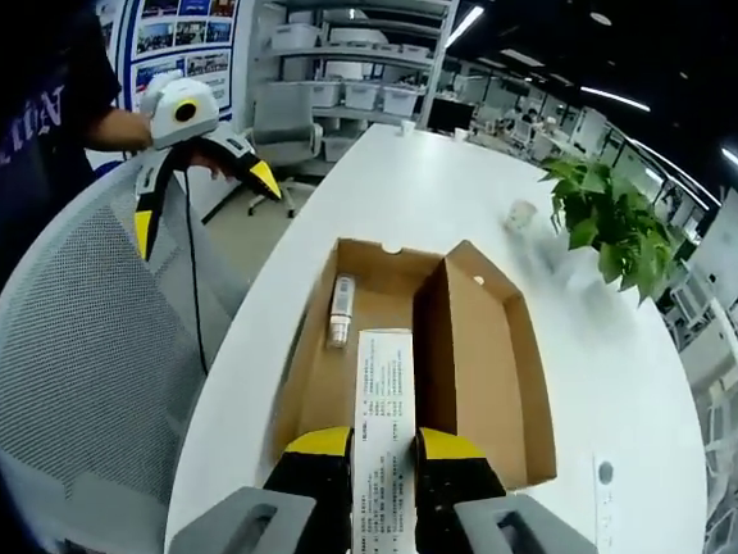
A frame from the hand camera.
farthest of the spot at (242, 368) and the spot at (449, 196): the spot at (449, 196)
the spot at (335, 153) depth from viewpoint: 240.8 centimeters
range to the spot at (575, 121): 402.6 centimeters
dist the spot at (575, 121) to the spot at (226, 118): 661.6 centimeters
